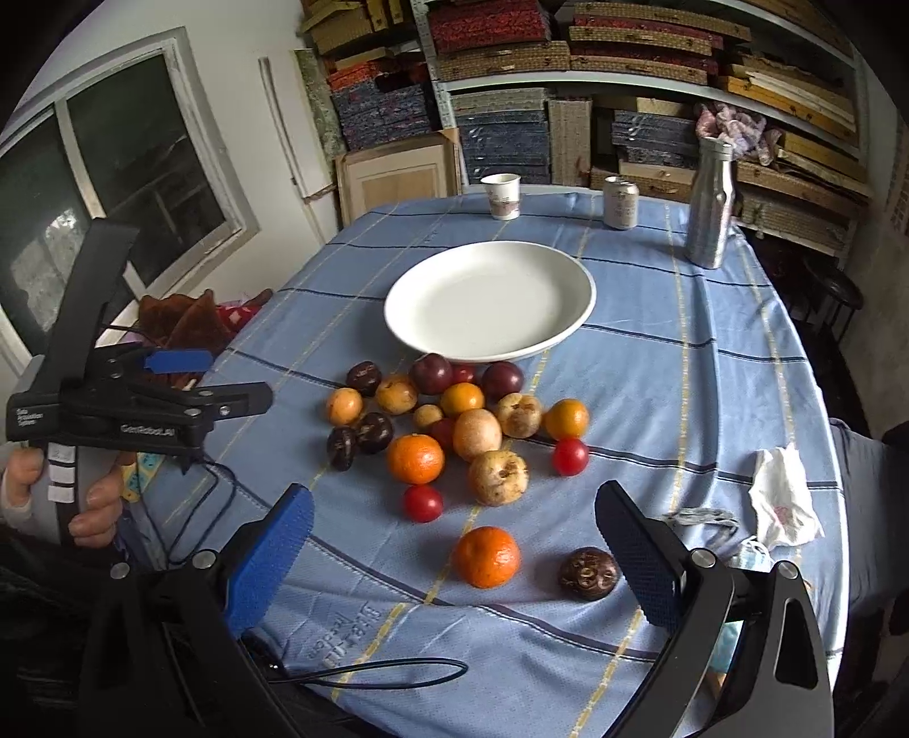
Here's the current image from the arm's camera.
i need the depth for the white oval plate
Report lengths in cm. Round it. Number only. 44
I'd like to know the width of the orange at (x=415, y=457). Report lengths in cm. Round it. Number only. 5
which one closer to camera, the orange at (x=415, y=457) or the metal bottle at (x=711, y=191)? orange
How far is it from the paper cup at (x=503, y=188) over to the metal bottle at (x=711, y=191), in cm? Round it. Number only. 37
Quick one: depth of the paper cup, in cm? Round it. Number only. 58
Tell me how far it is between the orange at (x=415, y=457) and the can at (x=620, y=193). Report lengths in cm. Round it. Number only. 54
